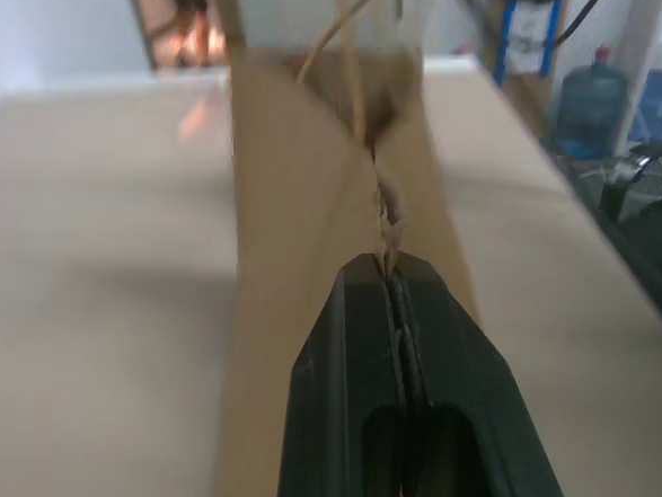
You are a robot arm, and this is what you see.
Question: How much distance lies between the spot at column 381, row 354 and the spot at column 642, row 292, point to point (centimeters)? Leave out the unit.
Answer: 23.5

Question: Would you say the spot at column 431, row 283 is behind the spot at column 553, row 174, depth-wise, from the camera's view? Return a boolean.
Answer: False

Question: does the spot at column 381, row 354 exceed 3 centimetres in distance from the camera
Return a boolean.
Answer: True

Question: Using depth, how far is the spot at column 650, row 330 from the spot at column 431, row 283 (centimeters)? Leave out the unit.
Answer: 20.2

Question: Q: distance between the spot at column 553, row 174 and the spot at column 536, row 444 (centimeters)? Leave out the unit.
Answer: 33.4

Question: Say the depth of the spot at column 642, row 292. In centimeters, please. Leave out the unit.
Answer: 23.6

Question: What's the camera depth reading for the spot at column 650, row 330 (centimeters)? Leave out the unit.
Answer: 21.5

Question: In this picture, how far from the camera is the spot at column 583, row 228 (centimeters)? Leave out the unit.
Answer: 28.6

